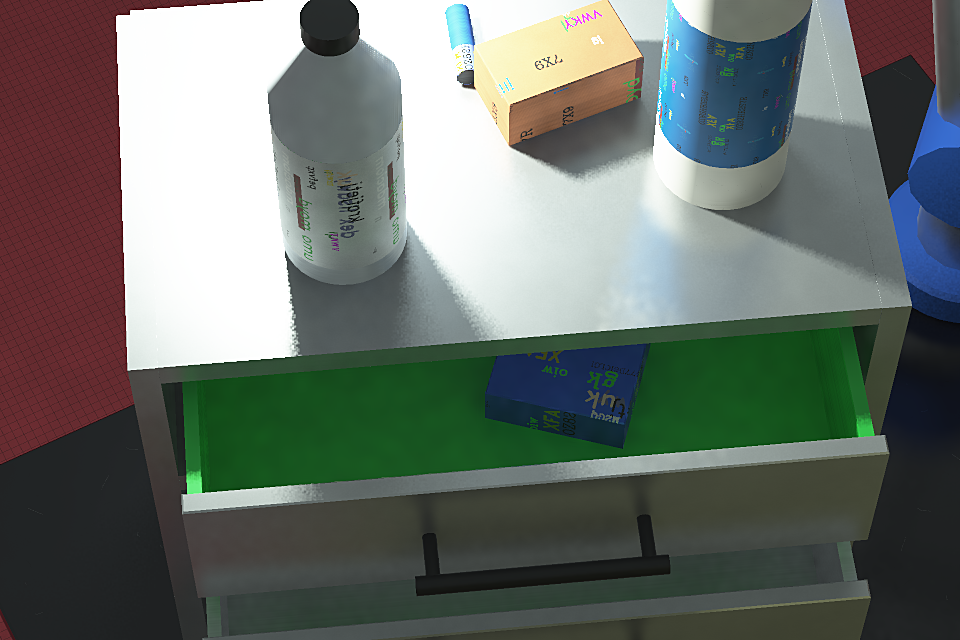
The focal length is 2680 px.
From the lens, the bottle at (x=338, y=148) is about 1.4 m away.
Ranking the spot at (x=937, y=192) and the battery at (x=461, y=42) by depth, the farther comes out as the spot at (x=937, y=192).
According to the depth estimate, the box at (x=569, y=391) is 1.6 m from the camera.
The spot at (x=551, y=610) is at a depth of 1.5 m.
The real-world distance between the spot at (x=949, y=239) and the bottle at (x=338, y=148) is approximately 0.8 m.
